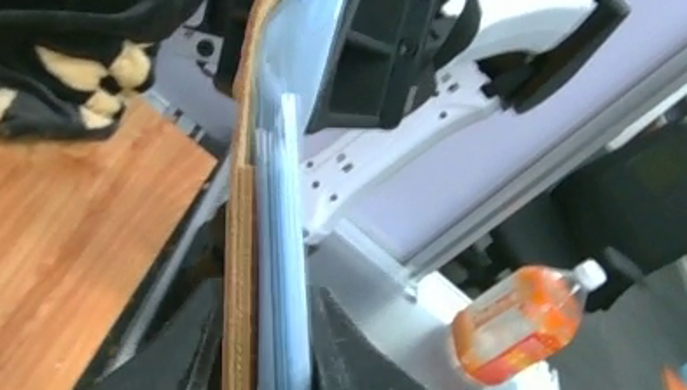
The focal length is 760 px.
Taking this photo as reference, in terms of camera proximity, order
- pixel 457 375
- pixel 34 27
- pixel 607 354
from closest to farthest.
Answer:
1. pixel 34 27
2. pixel 457 375
3. pixel 607 354

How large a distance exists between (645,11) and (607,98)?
4.10 inches

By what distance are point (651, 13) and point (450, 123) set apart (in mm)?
353

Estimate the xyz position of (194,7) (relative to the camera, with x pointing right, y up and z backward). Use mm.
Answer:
(-158, 197, -785)

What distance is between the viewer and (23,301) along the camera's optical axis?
1.895 feet

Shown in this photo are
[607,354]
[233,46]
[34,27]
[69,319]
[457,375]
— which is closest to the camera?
[233,46]

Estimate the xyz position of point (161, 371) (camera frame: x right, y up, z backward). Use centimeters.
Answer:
(-2.2, -2.1, -9.0)

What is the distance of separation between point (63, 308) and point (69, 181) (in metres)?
0.144

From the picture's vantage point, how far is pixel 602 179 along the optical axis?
9.400 feet

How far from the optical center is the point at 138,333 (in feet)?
2.123

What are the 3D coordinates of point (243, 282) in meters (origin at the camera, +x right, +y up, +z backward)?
(-0.014, -0.012, -0.102)

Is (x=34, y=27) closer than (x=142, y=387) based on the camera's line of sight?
No

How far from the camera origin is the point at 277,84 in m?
0.119

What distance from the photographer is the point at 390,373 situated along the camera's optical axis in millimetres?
94

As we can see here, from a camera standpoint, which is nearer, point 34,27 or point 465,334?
point 34,27

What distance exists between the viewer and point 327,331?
0.108 metres

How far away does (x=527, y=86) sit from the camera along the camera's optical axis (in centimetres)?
57.9

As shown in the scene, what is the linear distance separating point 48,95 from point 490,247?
2.106 m

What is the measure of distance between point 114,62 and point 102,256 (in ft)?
0.670

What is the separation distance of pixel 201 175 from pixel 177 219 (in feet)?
0.294

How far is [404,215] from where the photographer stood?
996 millimetres

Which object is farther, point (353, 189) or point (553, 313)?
point (553, 313)

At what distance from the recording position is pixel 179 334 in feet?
0.339
